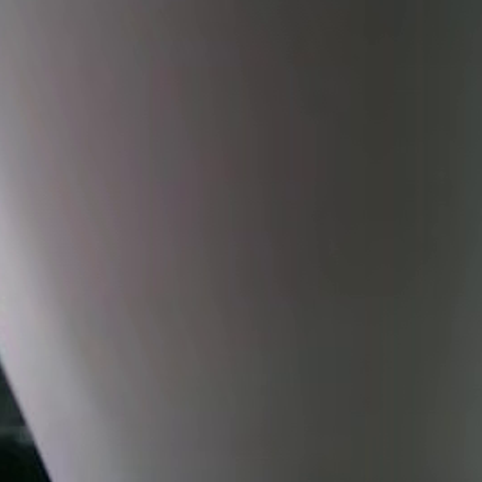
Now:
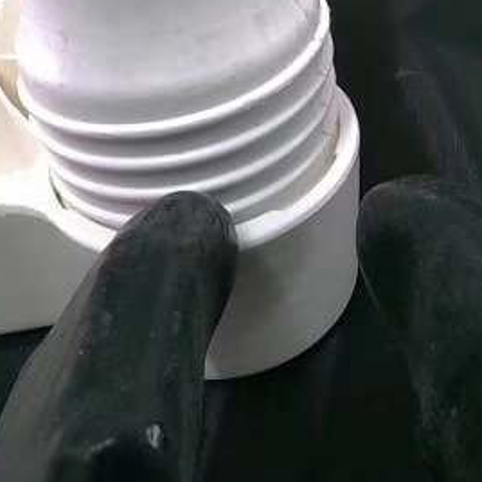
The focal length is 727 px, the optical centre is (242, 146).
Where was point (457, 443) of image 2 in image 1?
on the gripper
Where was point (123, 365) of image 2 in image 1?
on the gripper
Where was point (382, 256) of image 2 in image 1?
on the gripper
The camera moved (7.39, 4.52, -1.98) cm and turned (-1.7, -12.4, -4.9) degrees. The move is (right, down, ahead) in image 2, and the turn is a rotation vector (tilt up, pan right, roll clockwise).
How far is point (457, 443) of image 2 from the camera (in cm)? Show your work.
In image 1: it moves with the camera, so can't triangulate
Depth ≈ 7.0 cm
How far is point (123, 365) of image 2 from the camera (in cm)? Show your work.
In image 1: it moves with the camera, so can't triangulate
Depth ≈ 6.2 cm
